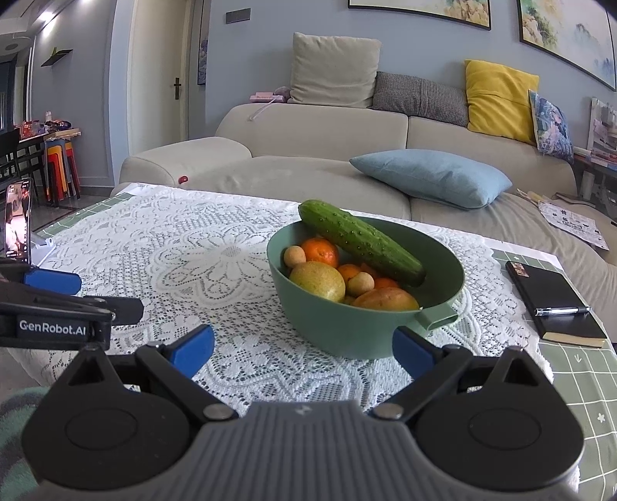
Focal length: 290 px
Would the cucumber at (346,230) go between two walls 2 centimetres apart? No.
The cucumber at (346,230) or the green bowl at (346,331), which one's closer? The green bowl is closer to the camera.
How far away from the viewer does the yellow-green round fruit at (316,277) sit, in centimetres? Its depth is about 27.1 centimetres.
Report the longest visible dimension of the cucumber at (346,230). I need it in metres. Around 0.158 metres, longest side.
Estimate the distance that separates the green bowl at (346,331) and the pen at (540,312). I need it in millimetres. About 295 millimetres.
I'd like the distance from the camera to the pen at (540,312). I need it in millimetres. Estimated at 286 millimetres.
